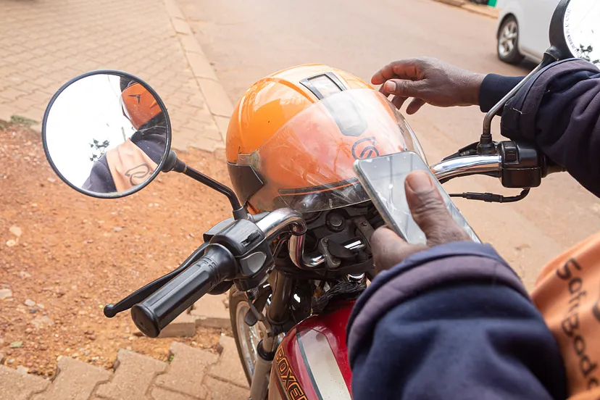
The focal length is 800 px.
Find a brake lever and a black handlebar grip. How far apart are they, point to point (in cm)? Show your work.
Brake lever: pixel (152, 285), depth ≈ 80.1 cm
Black handlebar grip: pixel (183, 290), depth ≈ 76.4 cm
Difference in the image plane ≈ 3.6 cm
Depth difference = 80.1 − 76.4 = 3.7 cm
Straight-line distance = √(difference in the image plane² + depth difference²) = √(3.6² + 3.7²) = 5.2 cm
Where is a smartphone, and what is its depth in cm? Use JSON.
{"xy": [394, 193], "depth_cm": 78.7}
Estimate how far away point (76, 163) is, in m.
0.964
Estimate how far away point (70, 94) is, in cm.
98.1
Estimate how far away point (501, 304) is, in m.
0.651
